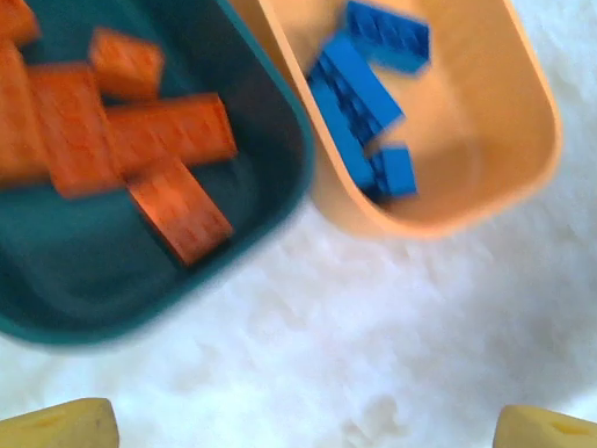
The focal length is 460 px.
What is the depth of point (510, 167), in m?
0.303
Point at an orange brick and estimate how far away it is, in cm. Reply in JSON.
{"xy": [169, 196], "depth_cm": 23.9}
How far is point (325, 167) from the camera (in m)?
0.235
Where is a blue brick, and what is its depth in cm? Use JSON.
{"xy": [394, 40], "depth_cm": 30.4}
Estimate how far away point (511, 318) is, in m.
0.326
